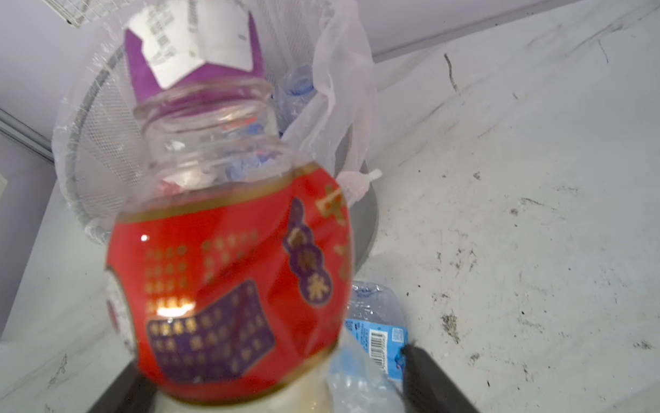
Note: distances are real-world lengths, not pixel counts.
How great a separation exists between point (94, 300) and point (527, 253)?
0.63 m

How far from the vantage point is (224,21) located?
0.07 metres

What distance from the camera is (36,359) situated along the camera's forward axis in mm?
568

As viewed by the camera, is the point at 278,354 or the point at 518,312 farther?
the point at 518,312

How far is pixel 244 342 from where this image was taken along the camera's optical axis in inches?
2.46

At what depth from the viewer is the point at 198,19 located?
0.234 ft

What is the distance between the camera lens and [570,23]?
0.52 m

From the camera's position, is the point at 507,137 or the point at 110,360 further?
the point at 110,360

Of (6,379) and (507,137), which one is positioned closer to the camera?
(507,137)

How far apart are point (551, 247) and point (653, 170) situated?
12.9 cm

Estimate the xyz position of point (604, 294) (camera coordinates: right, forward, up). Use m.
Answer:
(0.259, 0.404, -0.075)

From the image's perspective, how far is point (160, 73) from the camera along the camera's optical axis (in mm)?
68

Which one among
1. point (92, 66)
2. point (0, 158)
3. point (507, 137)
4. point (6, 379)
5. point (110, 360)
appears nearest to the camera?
point (92, 66)

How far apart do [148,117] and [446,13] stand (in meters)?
0.61

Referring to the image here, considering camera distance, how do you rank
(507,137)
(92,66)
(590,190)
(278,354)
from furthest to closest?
(507,137)
(590,190)
(92,66)
(278,354)

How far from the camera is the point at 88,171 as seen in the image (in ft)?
0.99

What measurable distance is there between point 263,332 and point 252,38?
58mm

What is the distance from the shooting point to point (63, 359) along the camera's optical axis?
1.810 feet

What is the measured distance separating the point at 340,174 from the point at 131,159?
228mm

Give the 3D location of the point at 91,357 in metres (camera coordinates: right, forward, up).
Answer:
(-0.370, 0.539, -0.218)

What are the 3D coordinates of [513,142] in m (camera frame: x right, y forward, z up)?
(0.223, 0.485, 0.079)

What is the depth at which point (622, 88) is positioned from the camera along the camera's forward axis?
0.47 meters

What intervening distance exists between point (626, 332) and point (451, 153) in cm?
23.2
